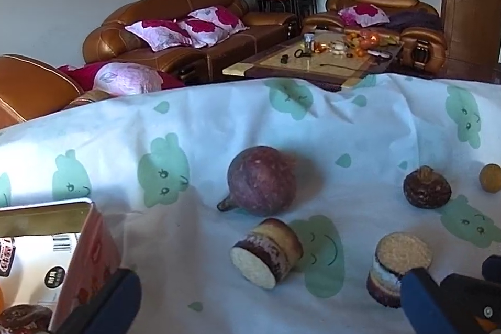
Gust hitting the dark brown fruit located at (426, 189) on its outward-facing side: would it move left or right in the photo? Left
To drag the dark brown fruit located at (426, 189) toward the centre of the photo, which way should it be pulled, right or left? Left
Does the left half of the photo contain less or more of the box located at (95, 260) than the right half? More
